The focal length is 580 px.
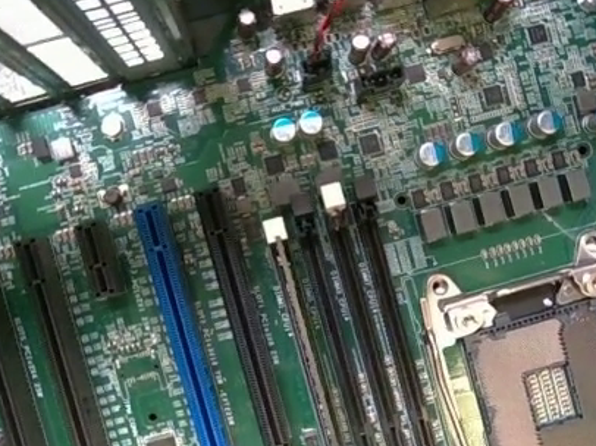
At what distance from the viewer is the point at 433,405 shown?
19.9 cm

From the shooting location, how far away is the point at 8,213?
196 mm

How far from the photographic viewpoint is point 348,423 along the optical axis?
19.6cm

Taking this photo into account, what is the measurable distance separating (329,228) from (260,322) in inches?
1.57

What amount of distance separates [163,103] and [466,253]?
0.117 metres

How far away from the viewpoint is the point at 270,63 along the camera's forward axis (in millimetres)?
190

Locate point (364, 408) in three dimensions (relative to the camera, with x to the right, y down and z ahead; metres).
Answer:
(0.023, 0.064, 0.197)

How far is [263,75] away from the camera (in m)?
0.202

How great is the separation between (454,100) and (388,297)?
0.072 meters

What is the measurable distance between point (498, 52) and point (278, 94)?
0.078m

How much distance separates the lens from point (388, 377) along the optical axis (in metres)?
0.198

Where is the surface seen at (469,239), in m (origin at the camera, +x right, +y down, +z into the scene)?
(0.060, 0.006, 0.202)

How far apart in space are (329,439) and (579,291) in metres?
0.101

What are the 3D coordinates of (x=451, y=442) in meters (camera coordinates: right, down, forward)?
(0.054, 0.077, 0.198)

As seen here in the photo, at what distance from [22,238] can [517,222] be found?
16.7 centimetres

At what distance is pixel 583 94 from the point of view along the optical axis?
20.3 centimetres

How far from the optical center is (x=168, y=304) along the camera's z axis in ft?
0.612

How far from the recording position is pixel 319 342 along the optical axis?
198mm
